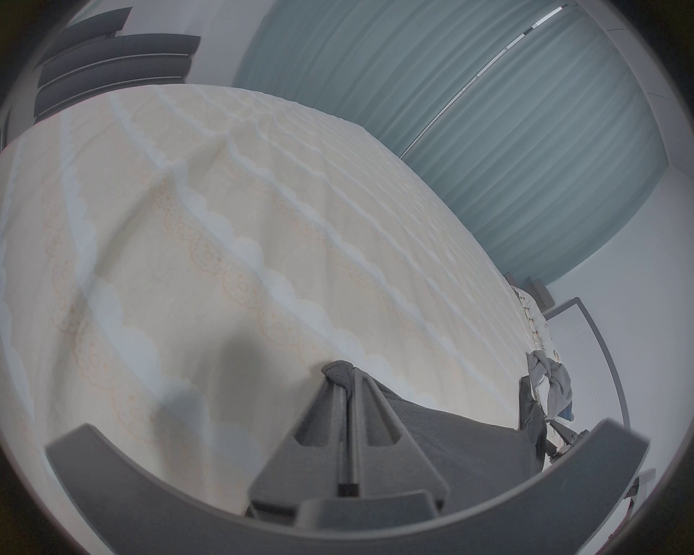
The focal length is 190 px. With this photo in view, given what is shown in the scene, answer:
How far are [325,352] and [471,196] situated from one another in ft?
4.843

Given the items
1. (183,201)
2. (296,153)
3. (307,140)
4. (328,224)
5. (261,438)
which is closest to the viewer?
(261,438)

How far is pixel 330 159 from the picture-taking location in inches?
10.59

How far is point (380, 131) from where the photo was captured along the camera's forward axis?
3.535 ft

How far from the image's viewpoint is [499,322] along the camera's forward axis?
0.368 metres

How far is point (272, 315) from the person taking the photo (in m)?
0.098

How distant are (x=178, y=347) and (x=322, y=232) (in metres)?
0.131

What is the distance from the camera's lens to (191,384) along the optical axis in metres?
0.058

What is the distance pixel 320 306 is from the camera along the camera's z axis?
0.119 meters

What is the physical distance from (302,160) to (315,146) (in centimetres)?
8.7

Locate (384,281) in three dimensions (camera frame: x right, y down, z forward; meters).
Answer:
(0.036, 0.003, 0.173)

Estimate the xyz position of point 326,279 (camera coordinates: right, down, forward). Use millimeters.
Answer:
(-14, 1, 134)

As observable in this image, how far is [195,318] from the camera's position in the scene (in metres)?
0.073

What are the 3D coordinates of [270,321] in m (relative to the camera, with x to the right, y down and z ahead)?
(-0.040, 0.023, 0.095)

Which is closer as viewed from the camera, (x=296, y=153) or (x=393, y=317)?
(x=393, y=317)

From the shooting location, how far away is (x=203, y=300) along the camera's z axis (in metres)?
0.079

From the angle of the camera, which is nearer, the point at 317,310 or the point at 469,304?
the point at 317,310

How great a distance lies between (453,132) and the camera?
92.0 cm

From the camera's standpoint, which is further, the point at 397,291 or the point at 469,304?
the point at 469,304

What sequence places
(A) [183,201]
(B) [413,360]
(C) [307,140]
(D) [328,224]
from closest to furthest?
1. (A) [183,201]
2. (B) [413,360]
3. (D) [328,224]
4. (C) [307,140]

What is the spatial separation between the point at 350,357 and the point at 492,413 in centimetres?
23.1

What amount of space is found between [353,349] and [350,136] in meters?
0.636

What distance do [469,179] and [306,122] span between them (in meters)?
1.211
